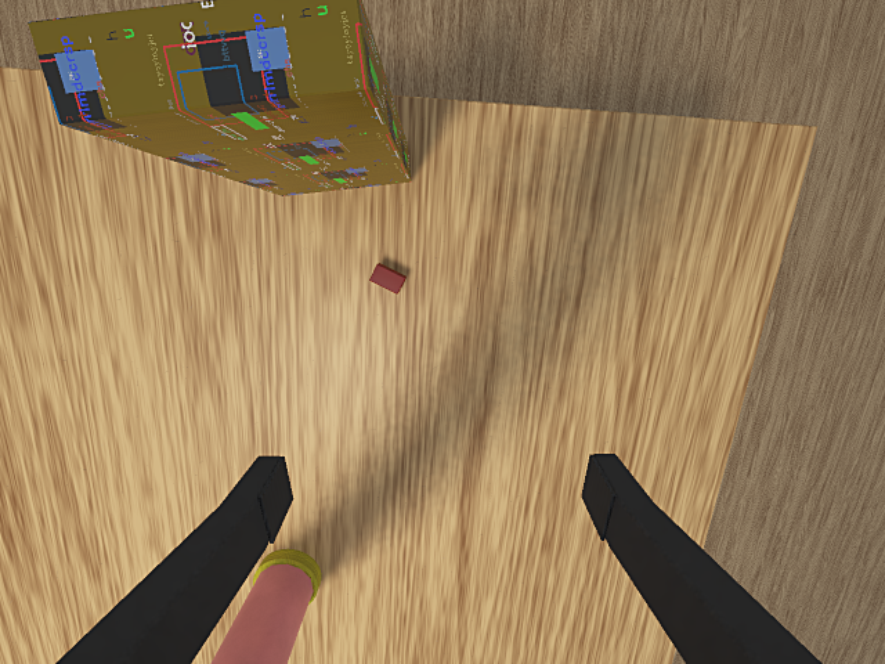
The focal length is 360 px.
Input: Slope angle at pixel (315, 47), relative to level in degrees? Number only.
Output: 0
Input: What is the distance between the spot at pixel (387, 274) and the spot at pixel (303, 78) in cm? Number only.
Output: 24.5
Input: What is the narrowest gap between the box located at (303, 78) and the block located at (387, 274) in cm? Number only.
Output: 8.4
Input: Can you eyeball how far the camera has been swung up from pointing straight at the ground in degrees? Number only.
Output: 13
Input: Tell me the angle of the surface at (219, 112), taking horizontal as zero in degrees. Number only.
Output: 89
